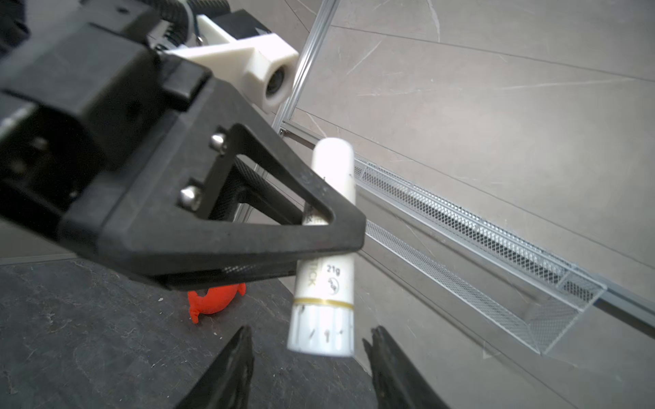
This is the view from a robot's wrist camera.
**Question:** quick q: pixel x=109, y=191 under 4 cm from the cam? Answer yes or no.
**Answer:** no

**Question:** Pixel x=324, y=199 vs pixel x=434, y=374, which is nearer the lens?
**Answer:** pixel x=324, y=199

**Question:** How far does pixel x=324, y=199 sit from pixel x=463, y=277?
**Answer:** roughly 54.8 cm

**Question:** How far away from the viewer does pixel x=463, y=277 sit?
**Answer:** roughly 50.5 cm

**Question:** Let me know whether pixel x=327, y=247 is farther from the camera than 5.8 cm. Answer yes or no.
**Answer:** yes

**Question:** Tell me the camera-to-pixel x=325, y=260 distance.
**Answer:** roughly 9.1 cm

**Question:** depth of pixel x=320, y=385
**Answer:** roughly 46.9 cm

